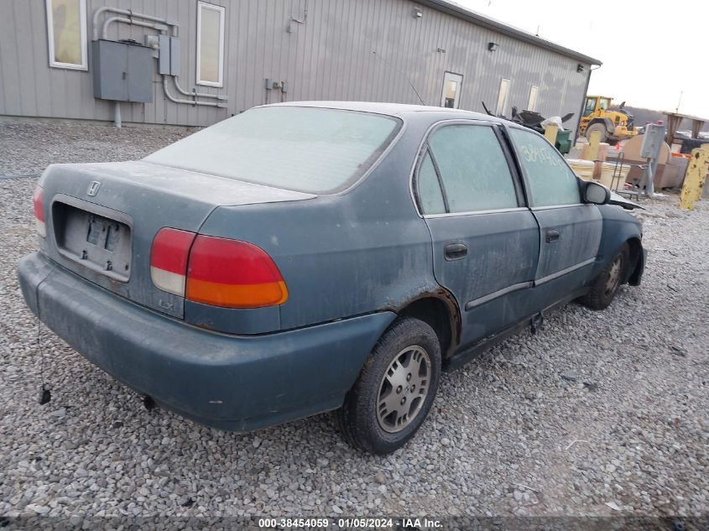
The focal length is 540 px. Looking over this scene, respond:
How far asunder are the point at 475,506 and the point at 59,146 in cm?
836

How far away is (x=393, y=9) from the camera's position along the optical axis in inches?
563

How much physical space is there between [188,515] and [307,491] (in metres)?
0.48

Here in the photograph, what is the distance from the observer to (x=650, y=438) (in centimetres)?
293

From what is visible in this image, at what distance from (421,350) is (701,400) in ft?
6.83

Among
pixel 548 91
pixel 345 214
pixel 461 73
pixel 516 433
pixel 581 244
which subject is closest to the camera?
pixel 345 214

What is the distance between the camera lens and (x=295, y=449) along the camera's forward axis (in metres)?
2.53

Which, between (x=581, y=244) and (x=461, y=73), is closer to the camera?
(x=581, y=244)

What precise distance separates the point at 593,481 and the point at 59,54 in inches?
397

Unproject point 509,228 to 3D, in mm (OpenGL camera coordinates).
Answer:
(857, 204, -2994)

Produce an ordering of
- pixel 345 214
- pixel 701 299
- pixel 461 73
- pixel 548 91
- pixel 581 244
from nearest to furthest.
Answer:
pixel 345 214 → pixel 581 244 → pixel 701 299 → pixel 461 73 → pixel 548 91

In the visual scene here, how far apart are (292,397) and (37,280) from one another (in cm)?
137

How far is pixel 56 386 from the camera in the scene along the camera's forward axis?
278 cm

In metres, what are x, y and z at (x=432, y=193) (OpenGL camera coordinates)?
(0.37, 0.34, -2.59)

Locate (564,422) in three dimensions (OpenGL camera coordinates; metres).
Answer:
(1.16, -0.87, -3.01)

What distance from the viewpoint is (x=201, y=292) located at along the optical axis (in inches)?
73.7

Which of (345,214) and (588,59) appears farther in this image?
(588,59)

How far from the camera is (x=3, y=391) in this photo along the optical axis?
2.70 m

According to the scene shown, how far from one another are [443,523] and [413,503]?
0.15m

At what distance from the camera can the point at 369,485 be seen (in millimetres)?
2355

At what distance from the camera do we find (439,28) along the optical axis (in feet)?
52.2

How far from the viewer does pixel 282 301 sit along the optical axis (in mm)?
1907
